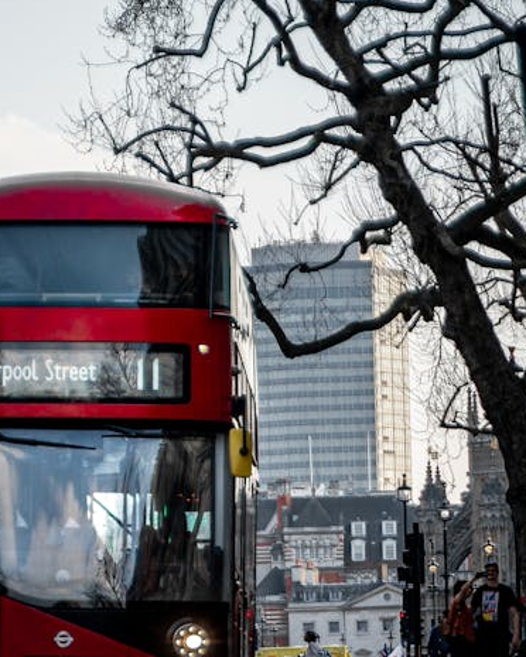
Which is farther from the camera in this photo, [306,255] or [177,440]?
[306,255]

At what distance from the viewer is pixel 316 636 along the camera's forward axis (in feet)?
134

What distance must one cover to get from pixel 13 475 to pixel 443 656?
52.4 feet

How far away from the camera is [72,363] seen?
67.3 feet

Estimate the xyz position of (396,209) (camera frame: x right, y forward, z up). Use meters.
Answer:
(1.56, 30.75, 1.39)

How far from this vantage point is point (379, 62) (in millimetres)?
31732

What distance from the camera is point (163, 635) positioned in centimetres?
2082

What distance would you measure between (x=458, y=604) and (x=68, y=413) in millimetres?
9018

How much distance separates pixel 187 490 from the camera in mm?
20771

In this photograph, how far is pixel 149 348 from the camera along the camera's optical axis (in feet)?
67.5

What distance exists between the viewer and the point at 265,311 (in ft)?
97.3

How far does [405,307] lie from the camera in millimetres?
32100

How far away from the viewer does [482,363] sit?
30.6 meters

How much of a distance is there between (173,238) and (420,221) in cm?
950

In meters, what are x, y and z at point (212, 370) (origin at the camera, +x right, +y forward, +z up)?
(-0.40, 20.69, -0.33)

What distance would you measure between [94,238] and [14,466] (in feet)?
6.53

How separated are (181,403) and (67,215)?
1875 mm

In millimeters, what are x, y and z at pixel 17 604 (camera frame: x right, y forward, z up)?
(-1932, 20629, -2172)

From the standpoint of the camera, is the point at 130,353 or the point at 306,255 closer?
the point at 130,353

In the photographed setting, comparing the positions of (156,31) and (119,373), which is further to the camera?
(156,31)

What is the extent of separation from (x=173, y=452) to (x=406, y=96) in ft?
35.8
